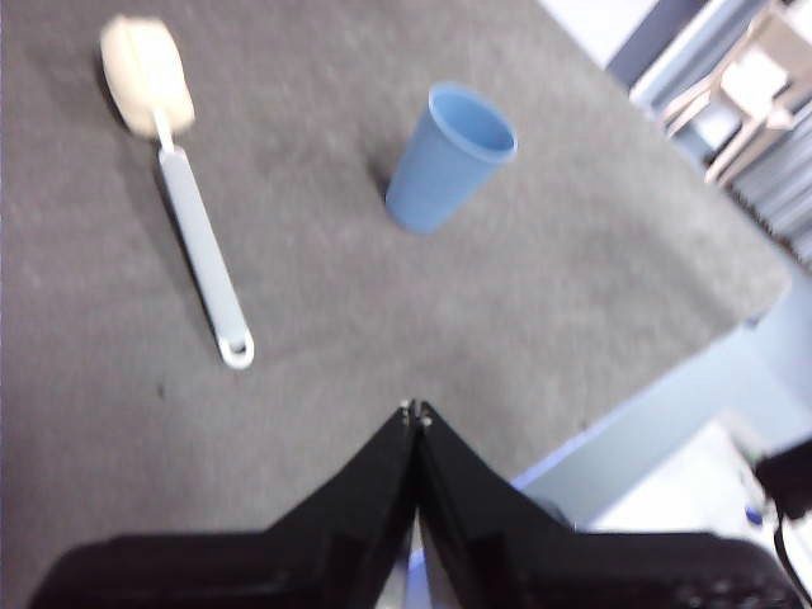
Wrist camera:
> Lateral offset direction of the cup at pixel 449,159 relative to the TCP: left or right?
right
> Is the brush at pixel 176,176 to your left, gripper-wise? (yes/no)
Yes
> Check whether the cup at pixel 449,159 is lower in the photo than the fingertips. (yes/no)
No
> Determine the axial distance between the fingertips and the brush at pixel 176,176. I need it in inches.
11.2
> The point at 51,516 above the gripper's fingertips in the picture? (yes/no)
No
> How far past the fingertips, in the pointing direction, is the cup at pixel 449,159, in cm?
34.2
